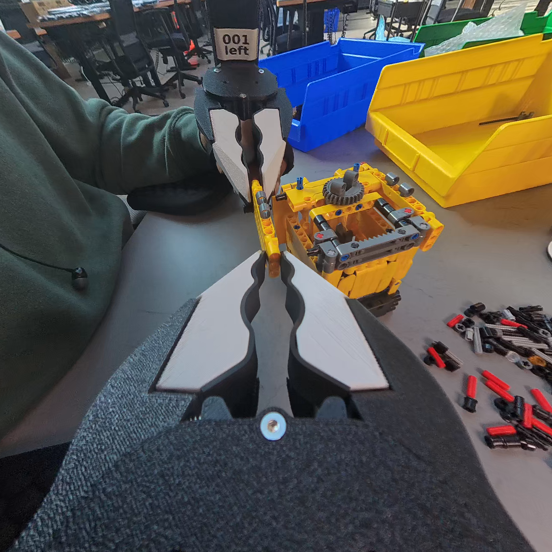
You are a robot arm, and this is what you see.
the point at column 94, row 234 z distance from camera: 0.270 metres.
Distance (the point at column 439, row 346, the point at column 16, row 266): 0.338 metres.
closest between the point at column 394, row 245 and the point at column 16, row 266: The point at column 394, row 245.
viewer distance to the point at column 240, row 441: 0.049 metres.
